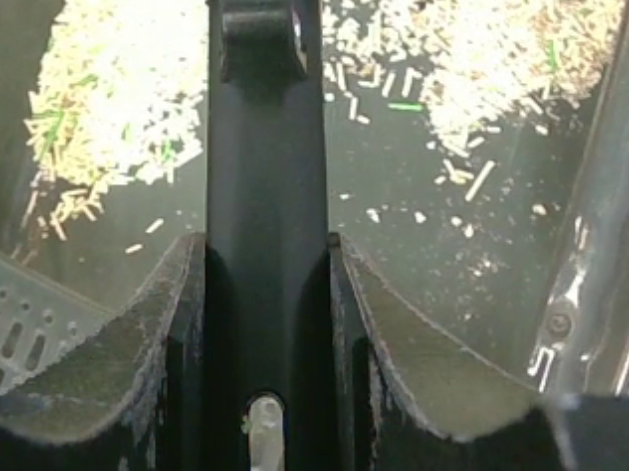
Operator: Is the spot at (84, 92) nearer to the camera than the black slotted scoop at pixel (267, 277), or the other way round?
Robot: the black slotted scoop at pixel (267, 277)
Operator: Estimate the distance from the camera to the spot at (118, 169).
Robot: 32.8 centimeters
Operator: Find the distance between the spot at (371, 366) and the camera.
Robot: 8.9 centimeters
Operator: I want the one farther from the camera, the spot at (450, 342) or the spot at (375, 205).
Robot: the spot at (375, 205)
